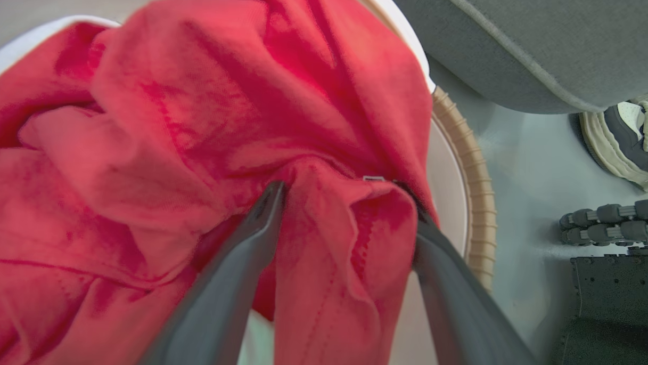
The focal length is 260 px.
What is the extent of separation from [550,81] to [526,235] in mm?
209

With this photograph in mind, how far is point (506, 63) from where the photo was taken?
249mm

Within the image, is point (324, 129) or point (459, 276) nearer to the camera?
point (459, 276)

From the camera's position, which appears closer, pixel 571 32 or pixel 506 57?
pixel 571 32

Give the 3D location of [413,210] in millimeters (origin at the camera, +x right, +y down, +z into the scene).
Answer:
(30, 9, 85)

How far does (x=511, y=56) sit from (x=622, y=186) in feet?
1.609

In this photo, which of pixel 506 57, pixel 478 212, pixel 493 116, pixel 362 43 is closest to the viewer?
pixel 362 43

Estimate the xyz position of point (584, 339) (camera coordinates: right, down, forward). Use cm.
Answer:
(29.1, 17.6, 27.0)

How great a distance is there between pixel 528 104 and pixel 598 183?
313mm

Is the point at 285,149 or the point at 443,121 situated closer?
the point at 285,149

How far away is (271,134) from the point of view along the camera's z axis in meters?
0.103

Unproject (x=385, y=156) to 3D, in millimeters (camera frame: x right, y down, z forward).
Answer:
(24, -10, 100)

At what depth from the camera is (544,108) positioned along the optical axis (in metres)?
0.280

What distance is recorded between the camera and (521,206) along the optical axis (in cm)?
35.1

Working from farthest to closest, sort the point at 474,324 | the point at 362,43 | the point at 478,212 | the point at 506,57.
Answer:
the point at 506,57 → the point at 478,212 → the point at 362,43 → the point at 474,324

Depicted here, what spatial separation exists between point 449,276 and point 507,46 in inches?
10.38

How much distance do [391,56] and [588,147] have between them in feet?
1.886

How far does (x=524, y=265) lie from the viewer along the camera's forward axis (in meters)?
0.330

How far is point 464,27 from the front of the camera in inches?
9.42

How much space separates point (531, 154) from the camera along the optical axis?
38.4 cm

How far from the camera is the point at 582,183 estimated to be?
0.416m

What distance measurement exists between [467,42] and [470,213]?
0.709 ft

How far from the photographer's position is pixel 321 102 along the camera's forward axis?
94 mm
